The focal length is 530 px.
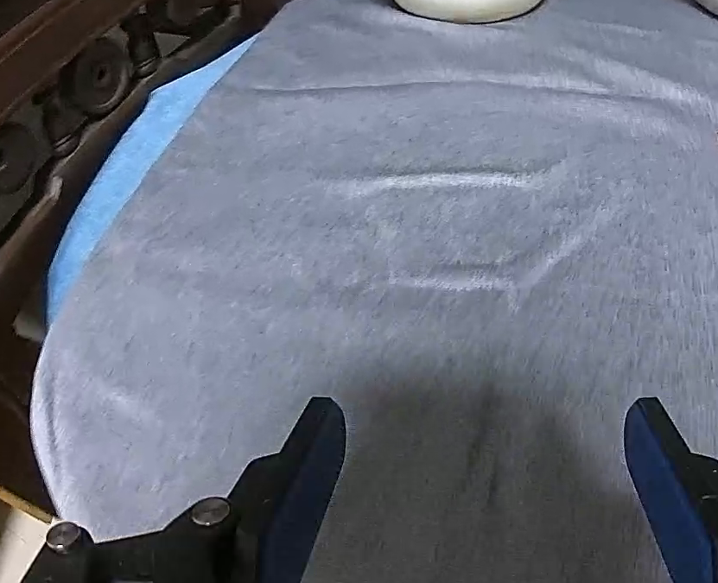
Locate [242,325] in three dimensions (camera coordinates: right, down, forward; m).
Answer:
(-0.055, 0.016, 0.244)

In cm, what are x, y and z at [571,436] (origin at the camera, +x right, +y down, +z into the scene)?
(7.7, 5.5, 18.0)

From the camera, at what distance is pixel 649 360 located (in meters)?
0.191

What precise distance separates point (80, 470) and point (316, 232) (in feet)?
0.549

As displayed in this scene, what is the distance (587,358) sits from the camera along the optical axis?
19.8 centimetres

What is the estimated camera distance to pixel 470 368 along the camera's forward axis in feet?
0.681

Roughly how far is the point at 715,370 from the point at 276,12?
0.545 metres

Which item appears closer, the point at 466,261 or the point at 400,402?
the point at 400,402

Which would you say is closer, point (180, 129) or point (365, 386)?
point (365, 386)

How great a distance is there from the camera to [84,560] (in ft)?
0.233

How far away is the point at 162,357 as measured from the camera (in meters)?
0.241

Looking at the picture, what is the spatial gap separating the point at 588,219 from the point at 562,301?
5.5 centimetres

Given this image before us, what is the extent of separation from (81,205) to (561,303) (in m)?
0.312

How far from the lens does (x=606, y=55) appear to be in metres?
0.342

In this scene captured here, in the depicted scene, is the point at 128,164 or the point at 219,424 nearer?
the point at 219,424

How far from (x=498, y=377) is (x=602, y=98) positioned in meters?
0.218

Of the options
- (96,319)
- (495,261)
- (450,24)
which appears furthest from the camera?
(450,24)

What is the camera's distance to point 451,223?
259mm

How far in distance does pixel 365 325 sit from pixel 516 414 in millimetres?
76

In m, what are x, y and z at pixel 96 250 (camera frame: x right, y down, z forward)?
(-0.161, -0.022, 0.294)

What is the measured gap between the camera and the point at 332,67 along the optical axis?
1.260 ft

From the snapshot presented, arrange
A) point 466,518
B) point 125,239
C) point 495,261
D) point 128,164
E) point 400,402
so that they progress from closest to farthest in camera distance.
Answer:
point 466,518 → point 400,402 → point 495,261 → point 125,239 → point 128,164

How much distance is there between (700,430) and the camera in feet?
0.548
